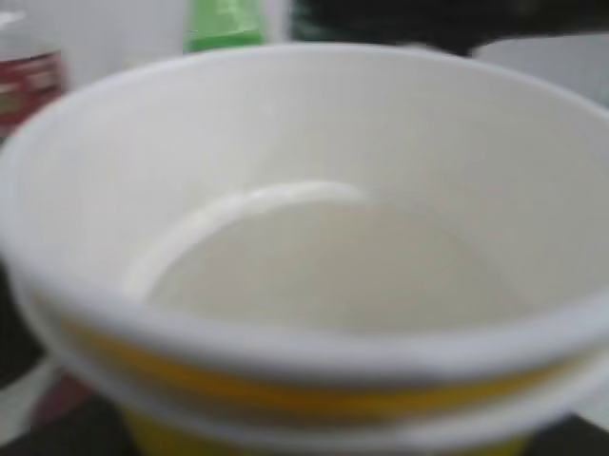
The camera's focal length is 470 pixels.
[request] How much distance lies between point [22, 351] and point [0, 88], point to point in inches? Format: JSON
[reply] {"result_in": 6.8}
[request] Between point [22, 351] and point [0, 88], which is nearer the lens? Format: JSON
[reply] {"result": "point [22, 351]"}
